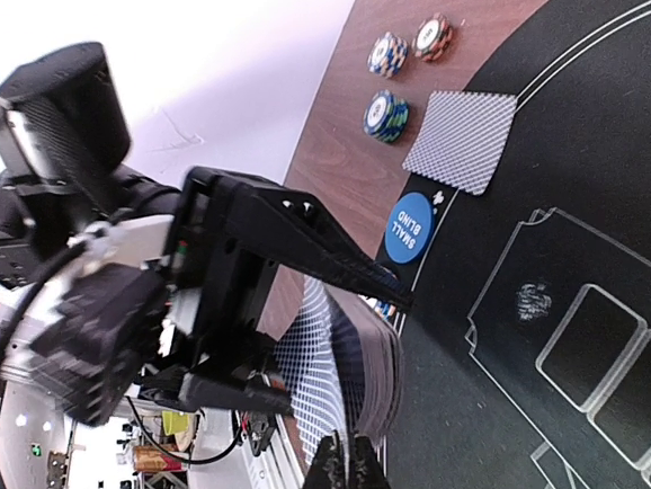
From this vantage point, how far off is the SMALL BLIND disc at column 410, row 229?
From the look of it, the SMALL BLIND disc at column 410, row 229 is 9.8 in from the camera.
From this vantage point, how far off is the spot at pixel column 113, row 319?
From the look of it, the spot at pixel column 113, row 319 is 3.4 in from the camera.
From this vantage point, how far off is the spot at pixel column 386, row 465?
From the look of it, the spot at pixel column 386, row 465 is 8.6 in from the camera.
